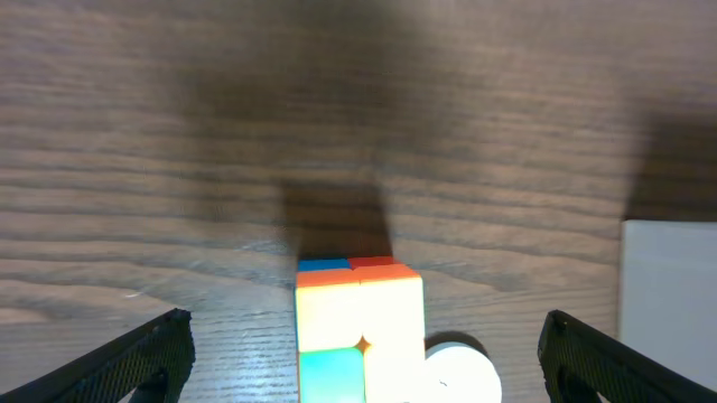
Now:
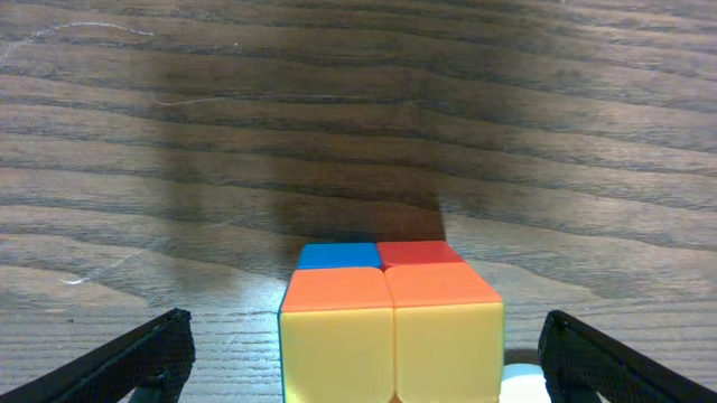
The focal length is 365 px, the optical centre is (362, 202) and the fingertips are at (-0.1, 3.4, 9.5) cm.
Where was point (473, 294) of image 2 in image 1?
[405, 275]
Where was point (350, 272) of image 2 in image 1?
[332, 271]
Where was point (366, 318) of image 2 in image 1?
[344, 289]
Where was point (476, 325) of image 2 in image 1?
[406, 291]
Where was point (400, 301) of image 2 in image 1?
[364, 280]
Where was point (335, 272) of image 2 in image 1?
[323, 272]
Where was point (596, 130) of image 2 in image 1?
[482, 182]
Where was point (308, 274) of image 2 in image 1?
[306, 273]
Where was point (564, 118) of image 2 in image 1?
[462, 175]
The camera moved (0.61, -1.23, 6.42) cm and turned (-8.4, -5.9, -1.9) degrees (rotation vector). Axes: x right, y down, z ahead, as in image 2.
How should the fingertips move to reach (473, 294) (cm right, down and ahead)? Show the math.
Same point in image 1: (405, 275)
Lens distortion: small
With the camera's turn undone = (405, 275) rotated by (8.4, 5.9, 1.9) degrees = (441, 223)
Disparity in y = 223 - 294 = -71 px
Pixels from centre = 223 - 202 = 21 px
Depth = (focal length * move down - pixels from centre * move ahead) / disparity = (365 * (-1.23) - 21 * 6.42) / (-71) = (-448.95 - 134.82) / (-71) = -583.77 / (-71) = 8.2 cm
Right of the camera = (x - centre x) * depth / focal length = (473 - 362) * 8.2 / 365 = 2.5 cm
Down from the camera = (y - centre y) * depth / focal length = (294 - 202) * 8.2 / 365 = 2.1 cm
Offset = (right, down, depth) - fingertips = (2.5, 2.1, 8.2) - (-0.1, 3.4, 9.5) = (2.6, -1.3, -1.3) cm
Would closing now pinch that exact spot? maybe
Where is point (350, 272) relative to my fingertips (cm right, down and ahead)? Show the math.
Same point in image 1: (332, 271)
Lens distortion: small
With the camera's turn undone = (332, 271) rotated by (8.4, 5.9, 1.9) degrees = (369, 216)
Disparity in y = 216 - 272 = -56 px
Pixels from centre = 216 - 202 = 14 px
Depth = (focal length * move down - pixels from centre * move ahead) / disparity = (365 * (-1.23) - 14 * 6.42) / (-56) = (-448.95 - 89.88) / (-56) = -538.83 / (-56) = 9.6 cm
Right of the camera = (x - centre x) * depth / focal length = (350 - 362) * 9.6 / 365 = -0.3 cm
Down from the camera = (y - centre y) * depth / focal length = (272 - 202) * 9.6 / 365 = 1.8 cm
Offset = (right, down, depth) - fingertips = (-0.3, 1.8, 9.6) - (-0.1, 3.4, 9.5) = (-0.2, -1.6, 0.1) cm
Would closing now pinch that exact spot? maybe
